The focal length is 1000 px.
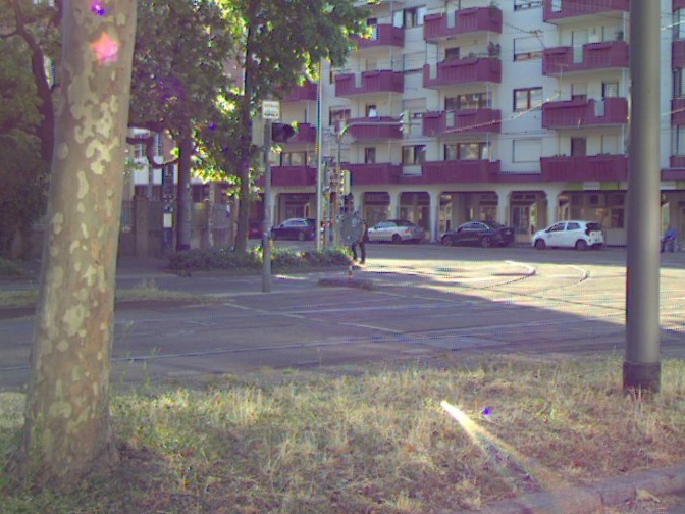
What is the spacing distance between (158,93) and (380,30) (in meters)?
36.9

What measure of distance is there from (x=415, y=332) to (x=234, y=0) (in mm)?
17183

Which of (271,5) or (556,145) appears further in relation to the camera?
(556,145)

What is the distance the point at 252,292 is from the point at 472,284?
16.7ft

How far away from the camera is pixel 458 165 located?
58.2m

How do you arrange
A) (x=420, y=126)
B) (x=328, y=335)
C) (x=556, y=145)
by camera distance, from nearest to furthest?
1. (x=328, y=335)
2. (x=556, y=145)
3. (x=420, y=126)

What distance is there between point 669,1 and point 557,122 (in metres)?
8.43

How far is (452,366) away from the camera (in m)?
8.68

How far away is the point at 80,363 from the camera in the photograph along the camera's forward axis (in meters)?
9.57

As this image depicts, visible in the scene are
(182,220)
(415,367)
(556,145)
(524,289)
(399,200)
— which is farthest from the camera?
(399,200)

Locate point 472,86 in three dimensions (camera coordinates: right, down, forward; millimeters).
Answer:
(7537, -9668, 58909)

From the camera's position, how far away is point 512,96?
5768 centimetres

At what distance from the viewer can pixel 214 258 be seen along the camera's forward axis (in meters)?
26.5

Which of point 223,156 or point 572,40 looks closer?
point 223,156

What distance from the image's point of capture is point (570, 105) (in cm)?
5270

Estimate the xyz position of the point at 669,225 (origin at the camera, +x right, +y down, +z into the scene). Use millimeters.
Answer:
(16118, -1550, 50826)

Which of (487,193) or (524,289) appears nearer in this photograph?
(524,289)

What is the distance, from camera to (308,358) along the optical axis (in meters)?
9.14

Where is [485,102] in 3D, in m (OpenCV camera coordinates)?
(8.04, -8.50, 57.22)

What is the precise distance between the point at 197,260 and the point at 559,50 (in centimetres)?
3263

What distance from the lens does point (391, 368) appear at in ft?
27.5

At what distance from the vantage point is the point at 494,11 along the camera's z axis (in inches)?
2256

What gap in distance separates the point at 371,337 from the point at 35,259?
7.85 meters
